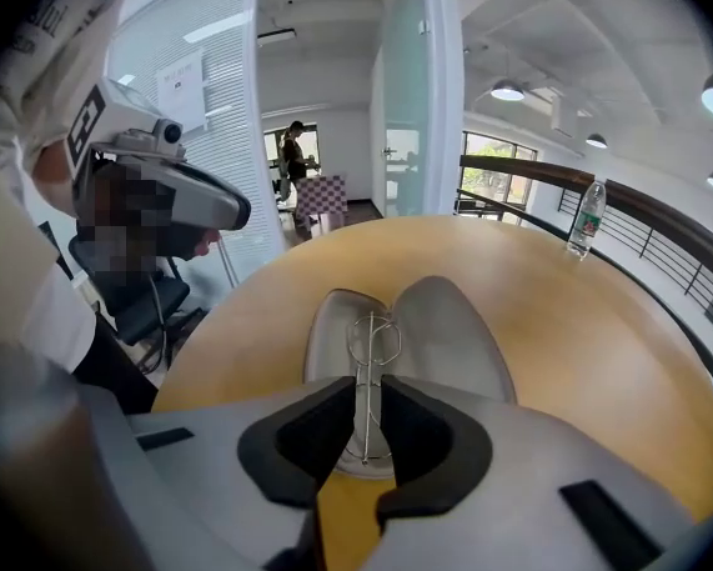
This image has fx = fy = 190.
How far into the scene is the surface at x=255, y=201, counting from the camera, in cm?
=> 95.6 centimetres.
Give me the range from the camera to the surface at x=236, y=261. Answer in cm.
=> 116.0 centimetres.
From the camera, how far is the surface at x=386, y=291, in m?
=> 0.266 metres.
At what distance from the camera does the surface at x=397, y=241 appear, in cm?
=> 40.9 centimetres.
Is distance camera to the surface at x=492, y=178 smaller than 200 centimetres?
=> No.
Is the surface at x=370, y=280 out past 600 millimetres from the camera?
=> No.
